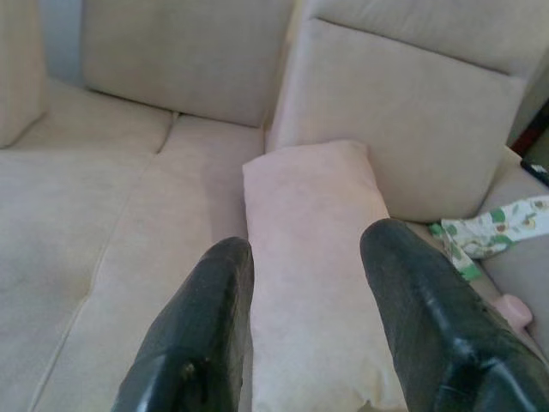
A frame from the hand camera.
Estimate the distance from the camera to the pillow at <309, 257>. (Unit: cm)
about 53.0 cm
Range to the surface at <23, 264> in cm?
about 51.0 cm
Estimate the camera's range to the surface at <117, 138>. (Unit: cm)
about 84.0 cm
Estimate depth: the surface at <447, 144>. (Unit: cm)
about 86.4 cm
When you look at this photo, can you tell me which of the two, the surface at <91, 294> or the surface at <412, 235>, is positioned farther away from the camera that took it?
the surface at <91, 294>
